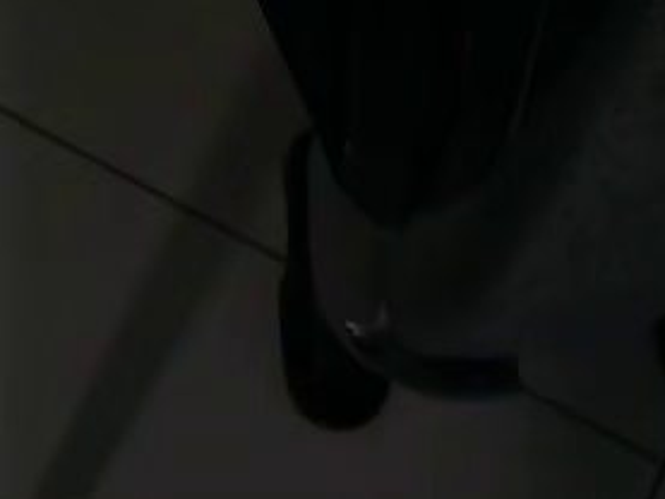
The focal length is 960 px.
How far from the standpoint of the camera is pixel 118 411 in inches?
24.54

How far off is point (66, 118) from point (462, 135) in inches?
24.19

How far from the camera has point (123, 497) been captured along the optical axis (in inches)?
24.18

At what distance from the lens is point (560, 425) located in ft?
2.067

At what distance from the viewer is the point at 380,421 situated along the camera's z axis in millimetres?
628

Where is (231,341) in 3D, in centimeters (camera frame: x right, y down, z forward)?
(-6.8, 6.2, 63.4)

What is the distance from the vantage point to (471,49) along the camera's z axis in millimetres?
76

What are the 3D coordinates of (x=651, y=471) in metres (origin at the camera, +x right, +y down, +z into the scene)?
(0.214, 0.149, 0.628)

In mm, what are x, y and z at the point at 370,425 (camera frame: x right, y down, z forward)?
(25, 118, 628)

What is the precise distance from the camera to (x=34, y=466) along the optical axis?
61.5 centimetres

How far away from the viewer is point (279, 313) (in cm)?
63.6

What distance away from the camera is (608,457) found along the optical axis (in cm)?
62.8

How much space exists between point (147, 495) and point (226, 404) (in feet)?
0.259

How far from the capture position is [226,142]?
0.657 meters

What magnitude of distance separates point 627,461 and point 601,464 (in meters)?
0.018
